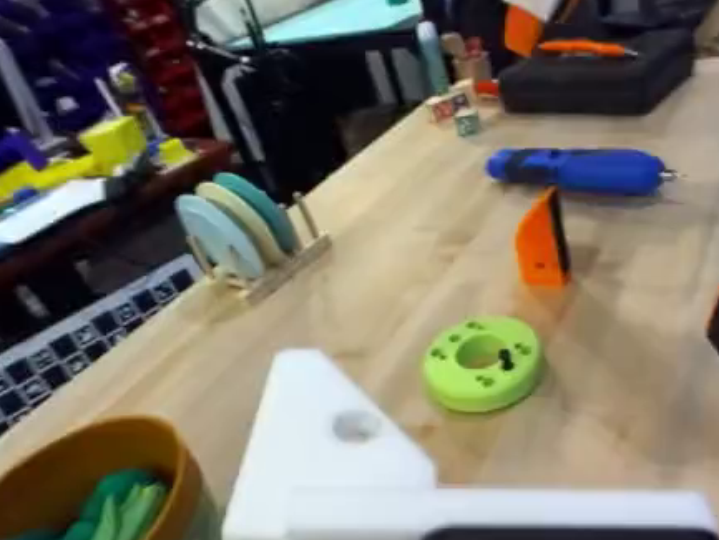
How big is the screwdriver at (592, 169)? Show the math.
Physical span ≈ 21.3 cm
Edge pixels: (487, 163), (677, 175)
Span in the image = √((677 − 487)² + (175 − 163)²) = 190 px
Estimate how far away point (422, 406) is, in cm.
44.2
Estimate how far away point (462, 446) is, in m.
0.40
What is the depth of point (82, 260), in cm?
150.4
